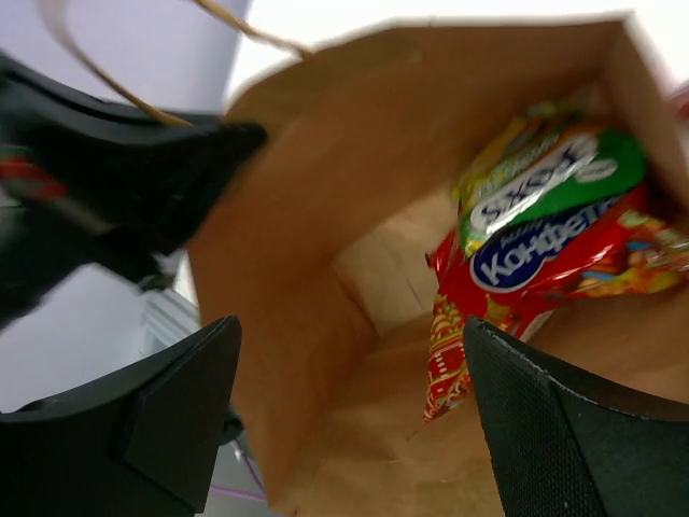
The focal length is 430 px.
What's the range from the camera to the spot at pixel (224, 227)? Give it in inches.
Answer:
Looks like 10.5in.
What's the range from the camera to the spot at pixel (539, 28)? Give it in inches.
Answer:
Looks like 7.6in.
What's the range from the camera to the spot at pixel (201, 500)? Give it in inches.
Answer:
Looks like 4.4in.
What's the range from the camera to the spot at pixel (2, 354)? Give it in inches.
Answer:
Looks like 22.6in.
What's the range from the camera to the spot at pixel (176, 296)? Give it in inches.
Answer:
Looks like 26.9in.
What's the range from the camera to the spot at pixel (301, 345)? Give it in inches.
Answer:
Looks like 14.8in.
